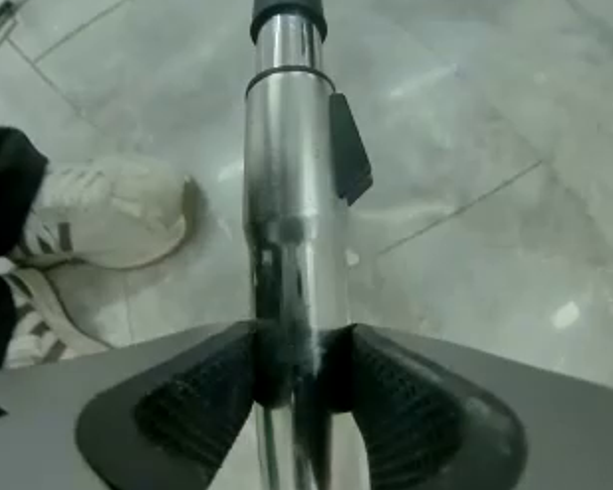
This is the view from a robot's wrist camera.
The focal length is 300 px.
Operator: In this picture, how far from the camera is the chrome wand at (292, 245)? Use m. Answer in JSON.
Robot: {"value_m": 0.111}
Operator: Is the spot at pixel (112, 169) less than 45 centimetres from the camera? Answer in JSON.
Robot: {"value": true}
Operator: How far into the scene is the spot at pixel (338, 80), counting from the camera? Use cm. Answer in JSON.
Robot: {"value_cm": 31.4}
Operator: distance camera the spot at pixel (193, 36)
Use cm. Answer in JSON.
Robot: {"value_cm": 40.8}
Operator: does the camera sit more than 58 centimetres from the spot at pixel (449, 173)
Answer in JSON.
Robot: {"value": false}
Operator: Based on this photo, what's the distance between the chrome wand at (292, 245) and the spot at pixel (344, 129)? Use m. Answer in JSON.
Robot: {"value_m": 0.051}
